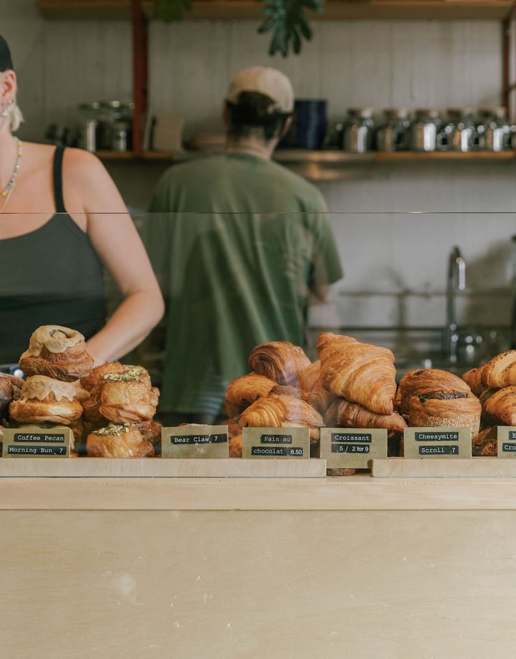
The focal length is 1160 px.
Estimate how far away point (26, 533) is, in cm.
155.0
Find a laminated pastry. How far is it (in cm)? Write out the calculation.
Pixel: (358, 372)
Edge pixels: (317, 340), (393, 400)
Apparent size = sqrt((393 - 317)^2 + (400 - 340)^2) = 97 px
True size ≈ 13.4 cm
Distance from the camera = focal length * true size / apparent size = 1160 * 13.4 / 97 = 160.2 cm
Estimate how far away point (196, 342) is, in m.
1.700
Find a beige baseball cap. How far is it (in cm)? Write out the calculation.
Pixel: (264, 87)
Edge pixels: (233, 79), (293, 94)
Apparent size = sqrt((293 - 233)^2 + (94 - 79)^2) = 62 px
True size ≈ 16.2 cm
Distance from the camera = focal length * true size / apparent size = 1160 * 16.2 / 62 = 303.1 cm
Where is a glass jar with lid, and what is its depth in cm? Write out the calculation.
Pixel: (113, 119)
Edge pixels: (110, 149), (119, 101)
Apparent size = sqrt((119 - 110)^2 + (149 - 101)^2) = 49 px
True size ≈ 17.9 cm
Distance from the camera = focal length * true size / apparent size = 1160 * 17.9 / 49 = 423.8 cm
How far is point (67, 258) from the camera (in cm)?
169.2
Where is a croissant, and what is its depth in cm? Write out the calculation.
Pixel: (282, 415)
Edge pixels: (244, 410), (322, 419)
Apparent size = sqrt((322 - 244)^2 + (419 - 410)^2) = 79 px
True size ≈ 10.9 cm
Distance from the camera = focal length * true size / apparent size = 1160 * 10.9 / 79 = 160.1 cm
